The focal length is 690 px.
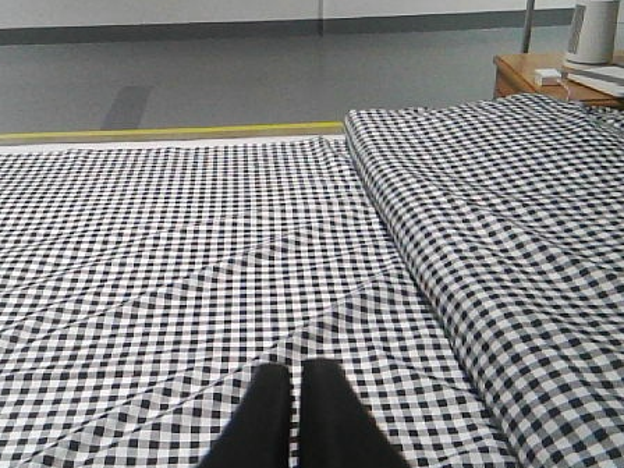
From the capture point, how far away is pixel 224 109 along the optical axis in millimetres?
3471

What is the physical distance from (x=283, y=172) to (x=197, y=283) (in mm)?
433

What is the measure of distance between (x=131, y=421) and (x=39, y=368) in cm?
16.3

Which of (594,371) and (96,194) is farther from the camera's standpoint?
(96,194)

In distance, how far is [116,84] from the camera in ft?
12.777

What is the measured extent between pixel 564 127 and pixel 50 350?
0.957 meters

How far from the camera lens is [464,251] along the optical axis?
91.6 centimetres

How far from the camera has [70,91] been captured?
149.07 inches

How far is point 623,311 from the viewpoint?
779mm

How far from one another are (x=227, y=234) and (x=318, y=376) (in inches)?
40.77

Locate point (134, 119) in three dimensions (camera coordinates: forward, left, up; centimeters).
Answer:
(334.3, 86.6, 56.0)

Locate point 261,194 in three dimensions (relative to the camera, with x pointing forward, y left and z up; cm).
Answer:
(127.2, 9.4, 7.3)

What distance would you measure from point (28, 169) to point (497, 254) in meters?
0.979

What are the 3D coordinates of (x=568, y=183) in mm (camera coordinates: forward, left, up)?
(1083, -399, 79)

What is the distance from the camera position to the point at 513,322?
29.91 inches

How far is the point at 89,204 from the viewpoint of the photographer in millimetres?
1248

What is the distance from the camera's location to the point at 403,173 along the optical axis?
115.9cm

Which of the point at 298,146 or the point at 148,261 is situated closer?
the point at 148,261

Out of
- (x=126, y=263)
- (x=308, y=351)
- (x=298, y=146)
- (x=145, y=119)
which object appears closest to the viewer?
(x=308, y=351)

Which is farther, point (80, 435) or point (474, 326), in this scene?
point (474, 326)

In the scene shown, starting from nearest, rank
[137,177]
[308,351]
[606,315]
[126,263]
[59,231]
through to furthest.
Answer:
[606,315], [308,351], [126,263], [59,231], [137,177]

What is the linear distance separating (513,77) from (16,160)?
4.459 ft

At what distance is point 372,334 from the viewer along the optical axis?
881 mm
